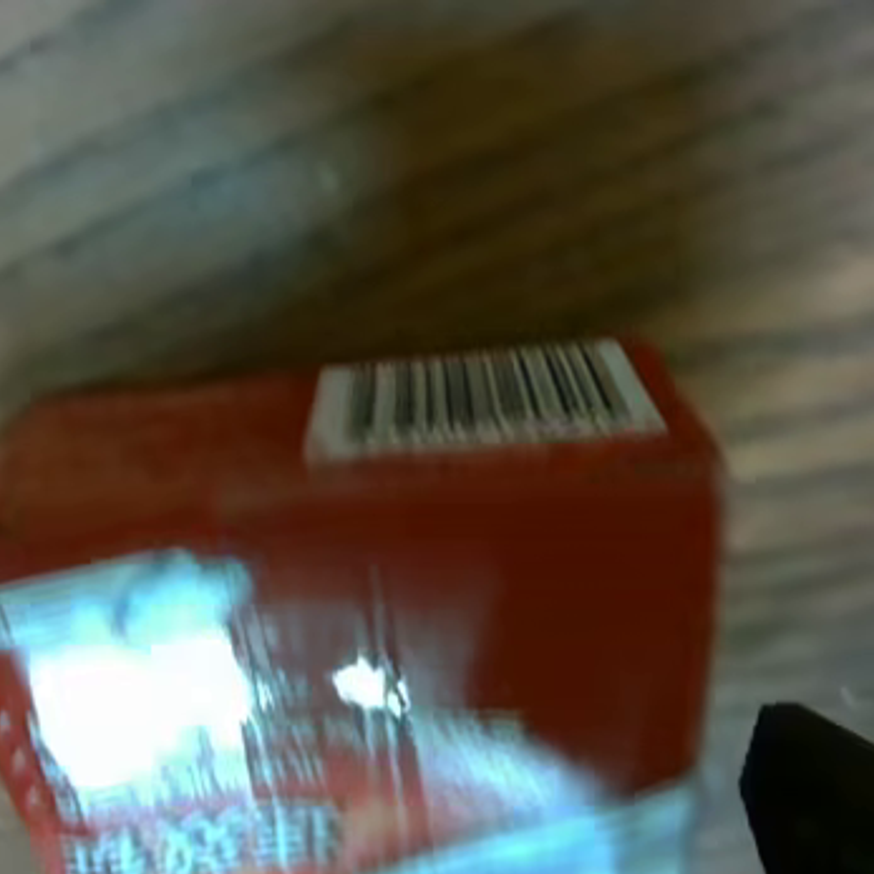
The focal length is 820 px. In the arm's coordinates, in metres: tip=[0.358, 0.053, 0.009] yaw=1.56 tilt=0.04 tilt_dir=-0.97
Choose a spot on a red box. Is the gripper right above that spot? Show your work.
Red box: at (321, 593)
Where the gripper would land: (343, 750)
Gap right in the picture ≈ -0.001 m
Gap up in the picture ≈ 0.032 m
Picture right, in the arm's axes = (cos(yaw), sin(yaw)) = (cos(1.56), sin(1.56)) = (0.011, 1.000)
Picture up, in the arm's axes = (-sin(yaw), cos(yaw)) = (-1.000, 0.011)
Move = gap right * picture right + gap up * picture up = -0.001 * (0.011, 1.000) + 0.032 * (-1.000, 0.011) = (-0.032, -0.001) m
New position = tip + move = (0.358, 0.053) + (-0.032, -0.001) = (0.326, 0.052) m
Length of the move = sqrt((-0.032)^2 + (-0.001)^2) = 0.032 m
Lined up (within 0.02 m)? 0.032 >= 0.02, so no
